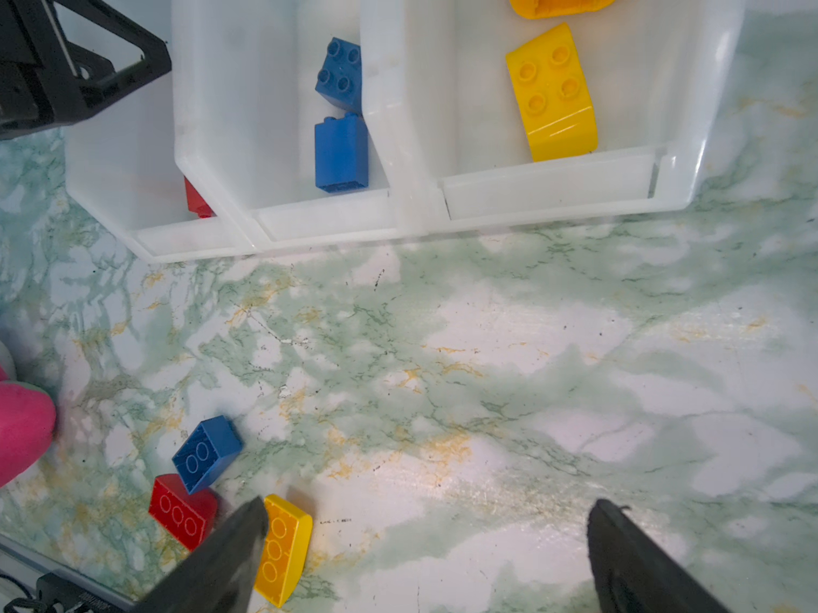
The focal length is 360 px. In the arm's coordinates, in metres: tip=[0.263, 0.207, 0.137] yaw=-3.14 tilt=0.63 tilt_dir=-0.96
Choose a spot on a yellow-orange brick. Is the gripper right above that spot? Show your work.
Yellow-orange brick: pixel (283, 549)
Spot straight below the gripper: (501, 414)
Offset right in the picture ≈ -0.148 m
Offset up in the picture ≈ -0.096 m
Picture right, in the arm's axes = (cos(yaw), sin(yaw)) = (cos(-3.14), sin(-3.14)) = (-1.000, -0.002)
Picture up, in the arm's axes = (-sin(yaw), cos(yaw)) = (0.002, -1.000)
Move = offset right · picture right + offset up · picture up = -0.148 · (-1.000, -0.002) + (-0.096) · (0.002, -1.000) = (0.148, 0.096) m
Target = tip + move = (0.263, 0.207) + (0.148, 0.096) = (0.411, 0.303) m
Length of the move = √(0.148² + 0.096²) = 0.176 m
Lined up (within 0.02 m)? 0.176 ≥ 0.02, so no
